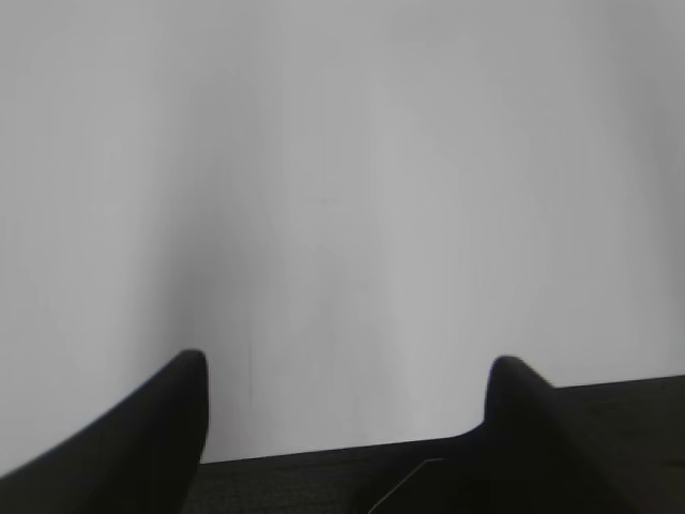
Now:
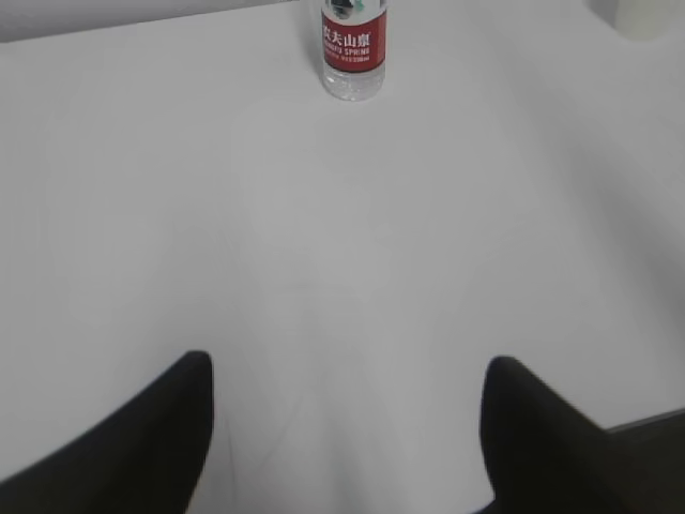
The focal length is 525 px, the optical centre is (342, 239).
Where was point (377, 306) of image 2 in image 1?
[395, 247]
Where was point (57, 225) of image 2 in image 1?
[80, 103]
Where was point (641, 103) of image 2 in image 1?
out of view
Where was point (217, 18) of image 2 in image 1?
out of view
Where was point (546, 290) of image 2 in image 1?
[561, 255]
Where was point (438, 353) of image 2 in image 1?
[444, 304]
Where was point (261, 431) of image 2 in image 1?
[276, 352]
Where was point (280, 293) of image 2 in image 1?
[304, 219]
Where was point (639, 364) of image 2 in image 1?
[627, 342]
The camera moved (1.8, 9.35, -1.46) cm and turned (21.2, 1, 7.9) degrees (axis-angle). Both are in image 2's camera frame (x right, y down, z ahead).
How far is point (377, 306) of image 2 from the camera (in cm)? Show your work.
Match in image 1: (395, 247)
Lens distortion: small
With the camera's turn undone = (395, 247) rotated by (-21.2, -1, -7.9) degrees = (404, 443)
Shift in y = 443 - 306 = 137 px
Pixels from centre = 443 - 239 = 204 px
Depth = (focal length × move down - pixels from centre × move ahead) / shift = (525 × 9.35 - 204 × (-1.46)) / 137 = (4908.75 - (-297.84)) / 137 = 5206.59 / 137 = 38.0 cm
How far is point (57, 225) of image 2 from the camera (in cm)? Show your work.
Match in image 1: (80, 103)
Lens distortion: small
With the camera's turn undone = (80, 103) rotated by (-21.2, -1, -7.9) degrees = (69, 337)
Shift in y = 337 - 225 = 112 px
Pixels from centre = 337 - 239 = 98 px
Depth = (focal length × move down - pixels from centre × move ahead) / shift = (525 × 9.35 - 98 × (-1.46)) / 112 = (4908.75 - (-143.08)) / 112 = 5051.83 / 112 = 45.1 cm
